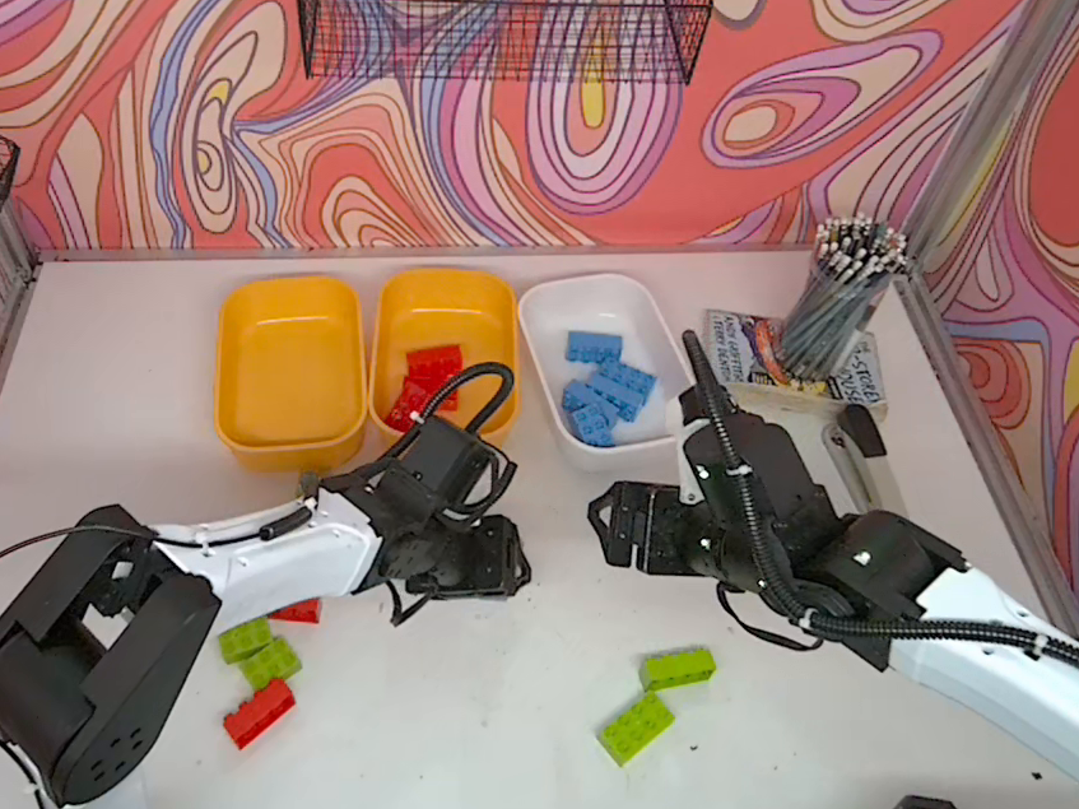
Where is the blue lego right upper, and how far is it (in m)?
(578, 342), 1.112 m
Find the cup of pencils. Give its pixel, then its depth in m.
(859, 256), 0.966 m
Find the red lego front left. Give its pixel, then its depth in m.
(255, 717), 0.826 m
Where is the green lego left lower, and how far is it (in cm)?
(277, 661), 87.0 cm
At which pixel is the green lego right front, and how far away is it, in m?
(628, 739), 0.833 m
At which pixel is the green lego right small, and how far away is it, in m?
(692, 664), 0.865 m
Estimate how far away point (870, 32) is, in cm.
105.8
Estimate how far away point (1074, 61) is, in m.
0.997
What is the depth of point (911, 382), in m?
1.117
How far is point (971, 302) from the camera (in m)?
1.172
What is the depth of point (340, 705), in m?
0.869
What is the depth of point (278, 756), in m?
0.842
